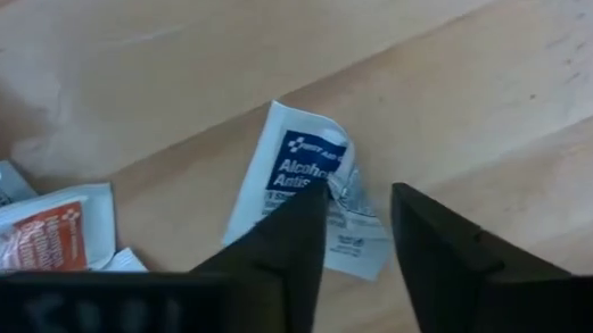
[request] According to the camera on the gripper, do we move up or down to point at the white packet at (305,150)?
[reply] up
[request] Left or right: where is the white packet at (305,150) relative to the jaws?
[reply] left
